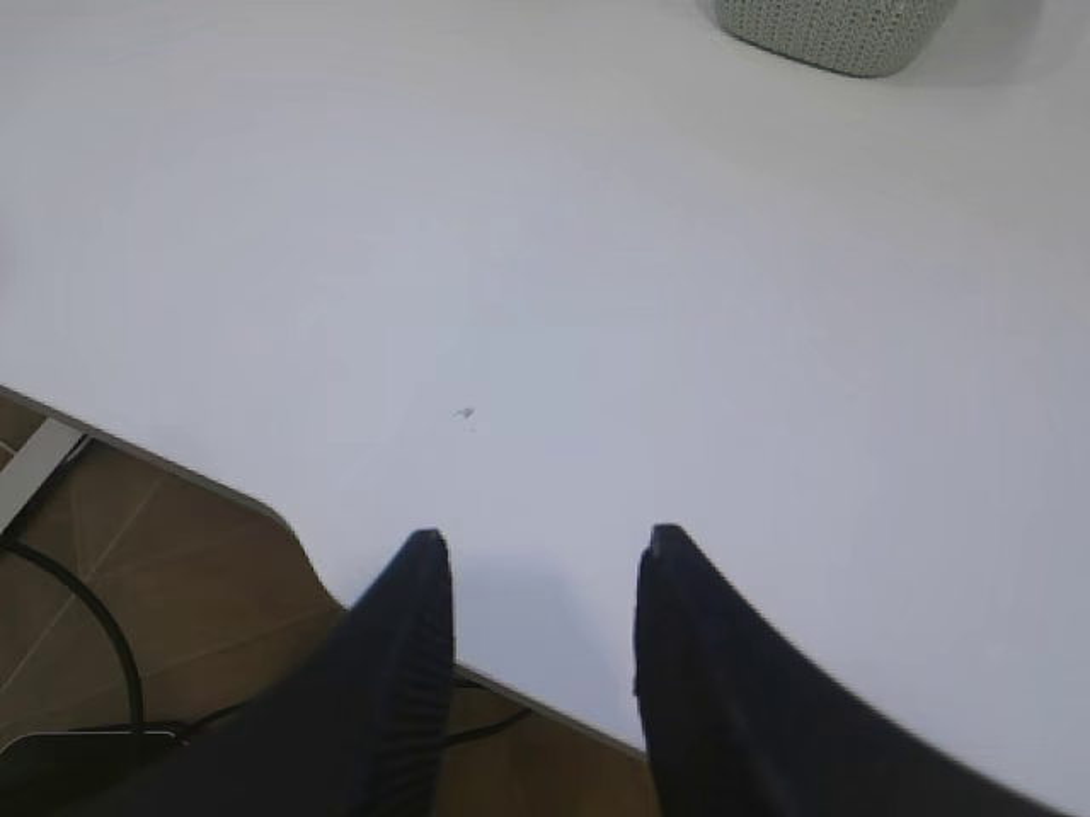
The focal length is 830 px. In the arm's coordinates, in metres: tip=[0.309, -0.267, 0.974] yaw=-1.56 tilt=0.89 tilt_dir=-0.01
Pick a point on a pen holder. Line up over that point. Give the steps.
Pen holder: at (860, 38)
Going straight down, the gripper lands at: (522, 696)
Offset right in the image ≈ 0.192 m
Offset up in the image ≈ 0.341 m
Image right, in the arm's axes = (cos(yaw), sin(yaw)) = (cos(-1.56), sin(-1.56)) = (0.011, -1.000)
Image up, in the arm's axes = (-sin(yaw), cos(yaw)) = (1.000, 0.011)
Move = offset right · image right + offset up · image up = 0.192 · (0.011, -1.000) + 0.341 · (1.000, 0.011) = (0.343, -0.188) m
Goal = tip + move = (0.309, -0.267) + (0.343, -0.188) = (0.652, -0.455) m
Length of the move = √(0.343² + (-0.188)²) = 0.391 m
Lined up before moving (within 0.02 m)? 0.391 ≥ 0.02, so no
